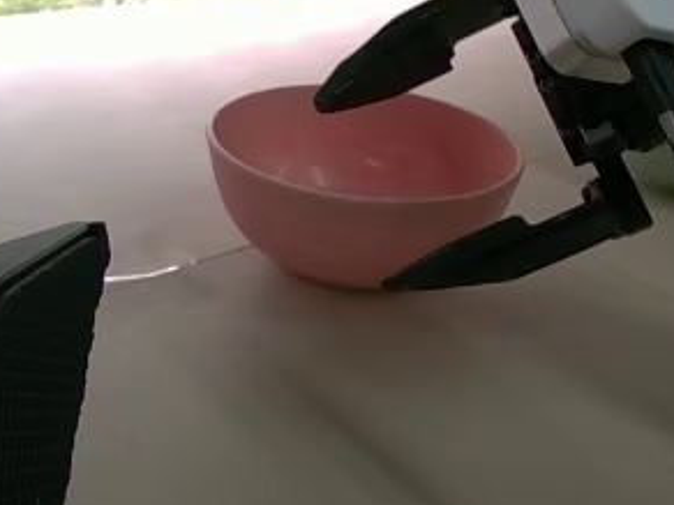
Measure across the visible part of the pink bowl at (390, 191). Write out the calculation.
Physical size ≈ 11.0 cm
Edge pixels: (216, 176), (508, 202)
Apparent size = sqrt((508 - 216)^2 + (202 - 176)^2) = 293 px
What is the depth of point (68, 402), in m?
0.088
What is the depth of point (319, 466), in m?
0.272
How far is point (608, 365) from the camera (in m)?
0.332
